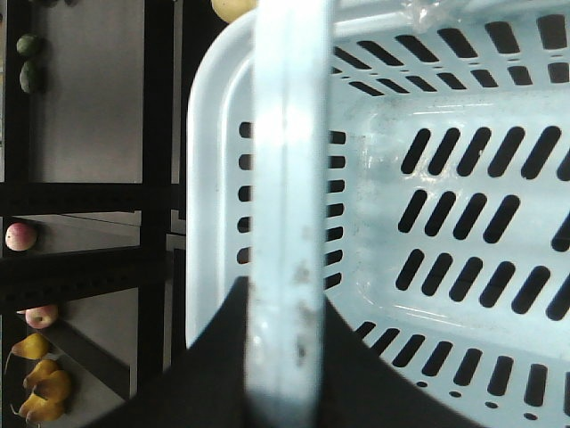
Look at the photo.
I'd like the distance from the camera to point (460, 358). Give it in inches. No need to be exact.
~11 in
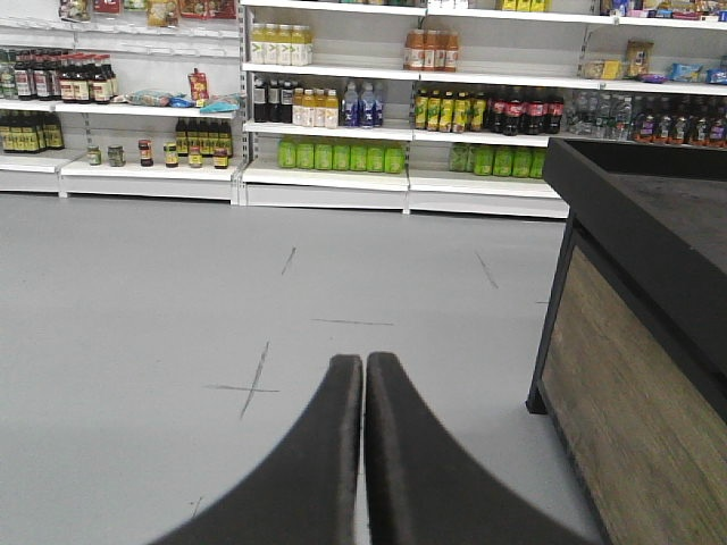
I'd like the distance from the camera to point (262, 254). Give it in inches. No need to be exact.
~95 in
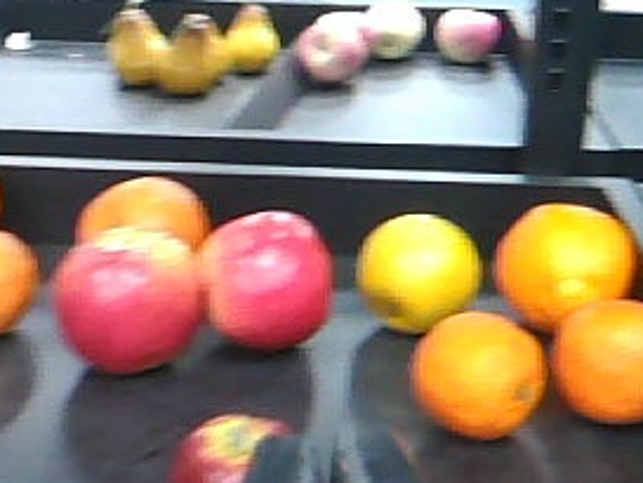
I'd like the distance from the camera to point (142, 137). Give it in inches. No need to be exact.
~41 in
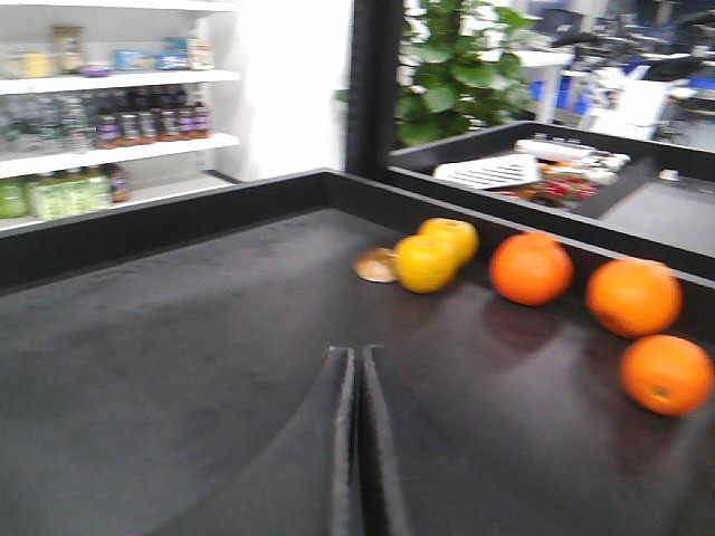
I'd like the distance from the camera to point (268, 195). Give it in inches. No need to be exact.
~38 in
